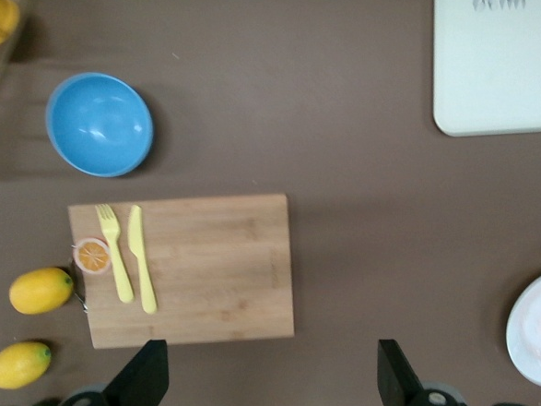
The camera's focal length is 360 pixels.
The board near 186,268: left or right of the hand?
Left.
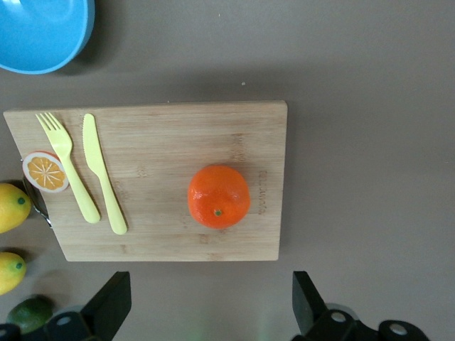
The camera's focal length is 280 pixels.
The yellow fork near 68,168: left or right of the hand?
Left.
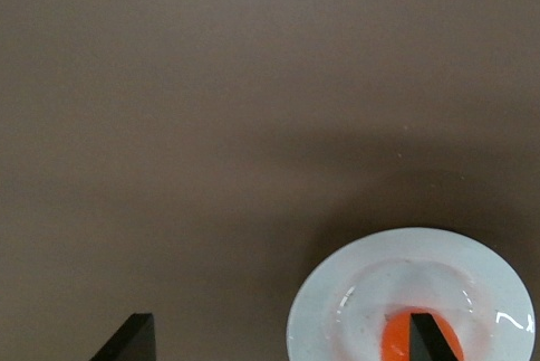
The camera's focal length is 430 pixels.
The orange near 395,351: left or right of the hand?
Right.
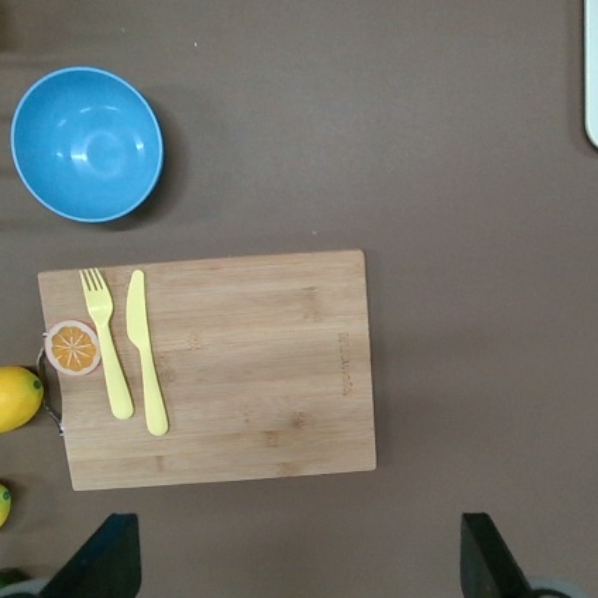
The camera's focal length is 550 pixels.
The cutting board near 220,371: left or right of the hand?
Left.
